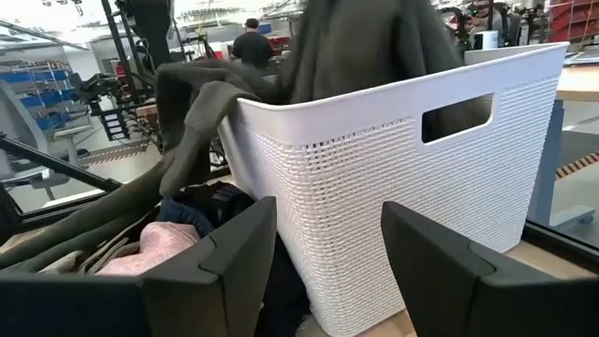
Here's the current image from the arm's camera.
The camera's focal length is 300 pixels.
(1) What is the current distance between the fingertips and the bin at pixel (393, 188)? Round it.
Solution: ~0.12 metres
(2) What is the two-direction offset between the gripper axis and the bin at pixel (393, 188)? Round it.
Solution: right 0.06 metres, down 0.03 metres
